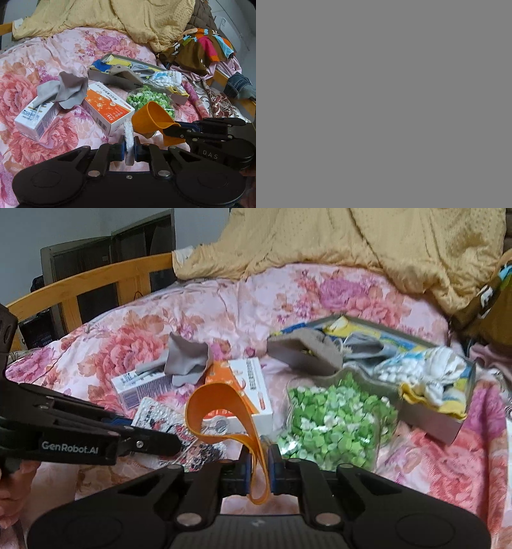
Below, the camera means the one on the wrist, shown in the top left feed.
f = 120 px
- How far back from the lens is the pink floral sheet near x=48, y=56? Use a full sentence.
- The photo places the pink floral sheet near x=48, y=56 at a depth of 0.340m.
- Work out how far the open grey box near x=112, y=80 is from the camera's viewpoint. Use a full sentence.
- The open grey box near x=112, y=80 appears at a camera distance of 0.382m.
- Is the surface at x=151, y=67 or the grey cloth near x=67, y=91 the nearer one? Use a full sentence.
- Looking at the surface at x=151, y=67 and the grey cloth near x=67, y=91, what sits nearer the lens is the grey cloth near x=67, y=91.
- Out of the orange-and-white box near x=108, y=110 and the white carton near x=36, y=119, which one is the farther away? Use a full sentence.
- Looking at the orange-and-white box near x=108, y=110 and the white carton near x=36, y=119, the one further back is the orange-and-white box.
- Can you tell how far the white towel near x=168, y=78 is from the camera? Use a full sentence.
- The white towel near x=168, y=78 lies at roughly 0.390m from the camera.
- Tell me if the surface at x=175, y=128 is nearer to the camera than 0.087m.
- no
